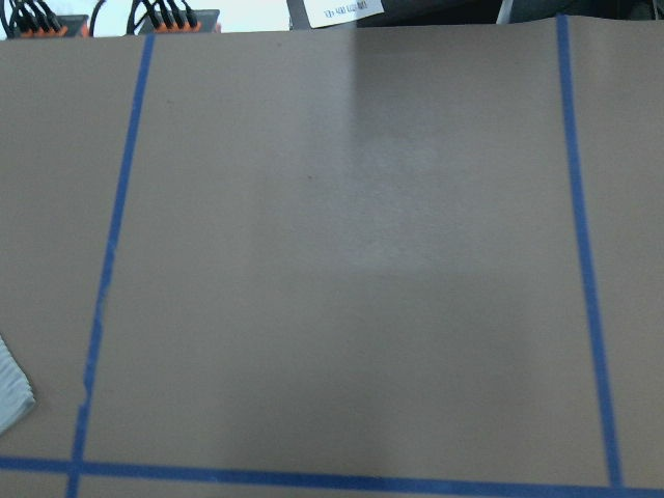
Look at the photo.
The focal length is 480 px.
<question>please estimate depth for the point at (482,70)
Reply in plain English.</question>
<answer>43.7 centimetres, roughly.</answer>
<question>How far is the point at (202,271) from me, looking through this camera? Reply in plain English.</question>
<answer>It's roughly 40.7 centimetres from the lens.</answer>
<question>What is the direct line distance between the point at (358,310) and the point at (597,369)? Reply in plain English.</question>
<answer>It's about 18.2 centimetres.</answer>
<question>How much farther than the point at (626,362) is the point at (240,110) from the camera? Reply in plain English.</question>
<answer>Roughly 9.5 centimetres farther from the camera.</answer>
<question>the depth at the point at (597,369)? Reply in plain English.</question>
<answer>I'd estimate 35.5 centimetres.</answer>
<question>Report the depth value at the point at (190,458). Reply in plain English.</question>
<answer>The depth is 36.4 centimetres.</answer>
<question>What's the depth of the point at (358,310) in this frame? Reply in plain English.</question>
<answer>38.4 centimetres, roughly.</answer>
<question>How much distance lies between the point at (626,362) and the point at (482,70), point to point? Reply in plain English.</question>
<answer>Straight line: 27.3 centimetres.</answer>
